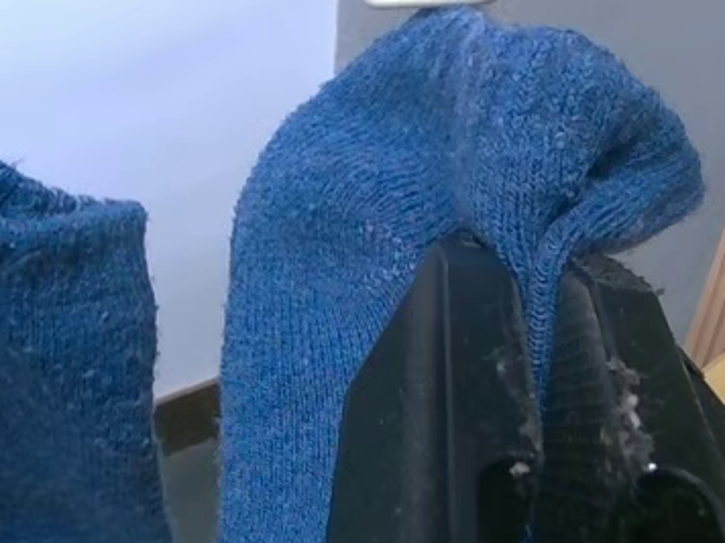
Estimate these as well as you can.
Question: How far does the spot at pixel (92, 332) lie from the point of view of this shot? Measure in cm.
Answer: 15.0 centimeters

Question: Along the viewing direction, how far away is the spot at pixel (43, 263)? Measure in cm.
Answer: 13.8 centimeters

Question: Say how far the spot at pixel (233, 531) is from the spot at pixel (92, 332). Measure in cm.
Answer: 5.9 centimeters

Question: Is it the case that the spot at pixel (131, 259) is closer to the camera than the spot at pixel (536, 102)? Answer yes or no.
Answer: no

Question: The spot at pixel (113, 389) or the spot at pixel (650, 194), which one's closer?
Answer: the spot at pixel (650, 194)

